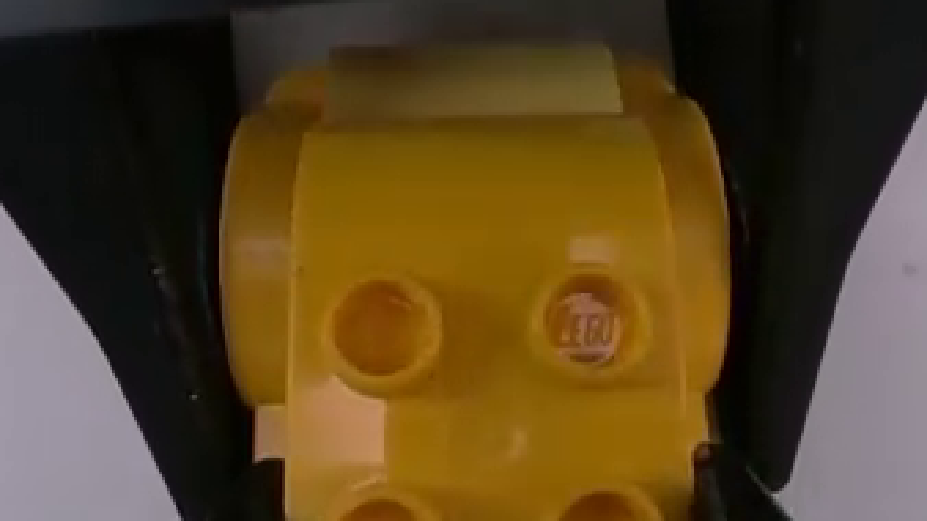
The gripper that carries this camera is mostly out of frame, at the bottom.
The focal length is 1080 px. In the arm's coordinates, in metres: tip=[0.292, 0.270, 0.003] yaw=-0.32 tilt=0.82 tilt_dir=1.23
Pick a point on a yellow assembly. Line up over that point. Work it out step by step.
Yellow assembly: at (473, 234)
Where the gripper would land: (493, 516)
Offset right in the picture ~ -0.002 m
Offset up in the picture ~ 0.021 m
Picture right, in the arm's axes = (cos(yaw), sin(yaw)) = (cos(-0.32), sin(-0.32)) = (0.949, -0.315)
Picture up, in the arm's axes = (-sin(yaw), cos(yaw)) = (0.315, 0.949)
Move = offset right * picture right + offset up * picture up = -0.002 * (0.949, -0.315) + 0.021 * (0.315, 0.949) = (0.005, 0.021) m
Target = tip + move = (0.292, 0.270) + (0.005, 0.021) = (0.297, 0.291) m
Length of the move = sqrt(0.005**2 + 0.021**2) = 0.022 m
Lined up before moving (within 0.02 m)? 0.022 >= 0.02, so no
